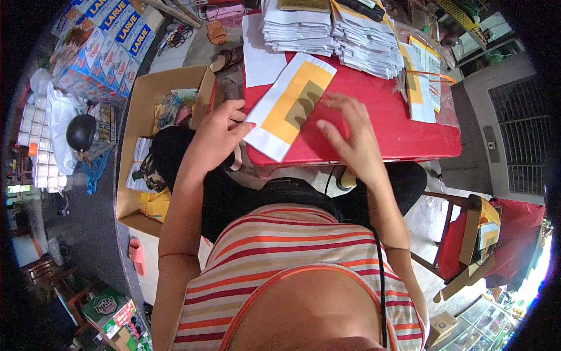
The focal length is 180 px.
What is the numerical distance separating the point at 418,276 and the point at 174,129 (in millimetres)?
1756

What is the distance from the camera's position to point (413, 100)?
1.044 feet

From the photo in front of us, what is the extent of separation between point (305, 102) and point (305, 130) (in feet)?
0.186

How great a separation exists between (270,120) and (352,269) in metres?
0.265

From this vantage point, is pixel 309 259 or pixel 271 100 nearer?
pixel 309 259

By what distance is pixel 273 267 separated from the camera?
0.577 ft

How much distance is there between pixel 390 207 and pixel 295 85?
11.16 inches

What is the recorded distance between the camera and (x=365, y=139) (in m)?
0.229

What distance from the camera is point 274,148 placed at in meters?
0.308

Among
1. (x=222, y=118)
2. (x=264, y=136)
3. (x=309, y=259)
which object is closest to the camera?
(x=309, y=259)

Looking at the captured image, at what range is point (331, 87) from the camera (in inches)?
12.75

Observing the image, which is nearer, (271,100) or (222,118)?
(222,118)

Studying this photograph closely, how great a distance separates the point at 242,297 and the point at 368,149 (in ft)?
0.791

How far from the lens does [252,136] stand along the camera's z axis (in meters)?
0.295

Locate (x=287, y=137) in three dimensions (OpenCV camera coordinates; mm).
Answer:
(8, -77, 312)

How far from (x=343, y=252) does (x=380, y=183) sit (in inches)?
4.68

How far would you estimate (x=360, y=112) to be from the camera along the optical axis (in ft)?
0.780

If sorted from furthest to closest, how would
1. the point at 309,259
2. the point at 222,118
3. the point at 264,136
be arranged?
1. the point at 264,136
2. the point at 222,118
3. the point at 309,259

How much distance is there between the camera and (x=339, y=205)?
1.576 ft

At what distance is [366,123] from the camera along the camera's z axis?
0.764 ft

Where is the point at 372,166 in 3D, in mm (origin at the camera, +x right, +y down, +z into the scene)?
(130, -21, 237)

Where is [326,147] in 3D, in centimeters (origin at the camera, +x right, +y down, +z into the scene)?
(8.2, -6.2, 32.7)
